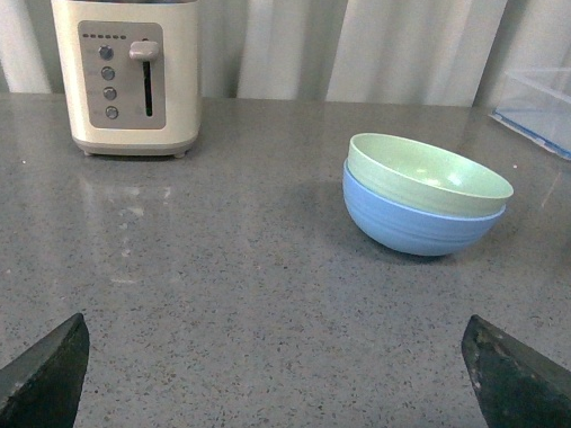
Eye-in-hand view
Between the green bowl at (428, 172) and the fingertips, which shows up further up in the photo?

the green bowl at (428, 172)

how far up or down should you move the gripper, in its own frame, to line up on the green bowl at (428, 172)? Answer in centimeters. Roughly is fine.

down by 9

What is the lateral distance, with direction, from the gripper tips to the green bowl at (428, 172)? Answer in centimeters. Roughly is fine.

right by 19

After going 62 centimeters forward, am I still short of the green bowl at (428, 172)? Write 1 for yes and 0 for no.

0

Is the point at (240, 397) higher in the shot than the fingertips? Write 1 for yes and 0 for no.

0

